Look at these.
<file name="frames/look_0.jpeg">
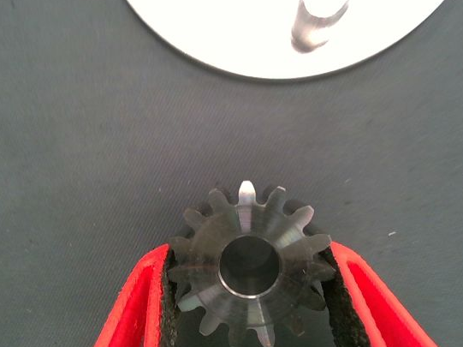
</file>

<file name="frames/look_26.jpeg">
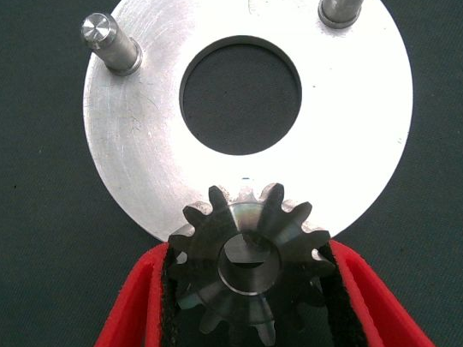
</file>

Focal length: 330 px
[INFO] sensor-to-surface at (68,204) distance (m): 0.145
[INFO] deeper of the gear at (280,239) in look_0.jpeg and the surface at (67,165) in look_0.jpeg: surface at (67,165) in look_0.jpeg
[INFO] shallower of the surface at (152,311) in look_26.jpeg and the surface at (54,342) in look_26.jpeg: surface at (152,311) in look_26.jpeg
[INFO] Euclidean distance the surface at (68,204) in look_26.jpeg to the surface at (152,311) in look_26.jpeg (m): 0.097
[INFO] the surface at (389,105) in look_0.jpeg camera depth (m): 0.121
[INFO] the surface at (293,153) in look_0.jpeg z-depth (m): 0.123
